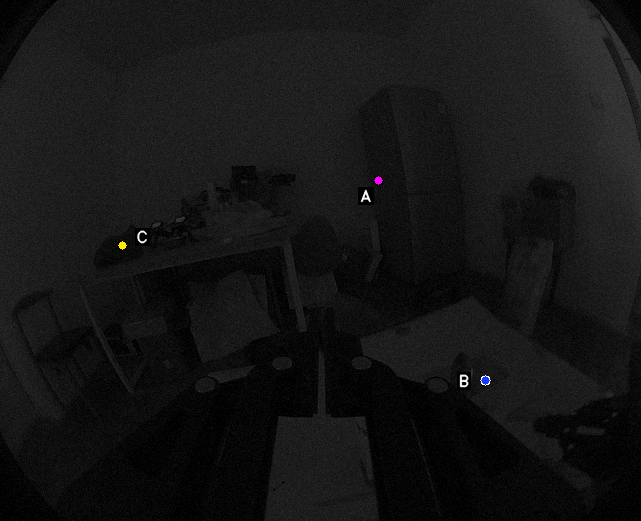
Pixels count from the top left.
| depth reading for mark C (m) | 0.90 |
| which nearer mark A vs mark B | mark B |
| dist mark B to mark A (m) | 2.04 |
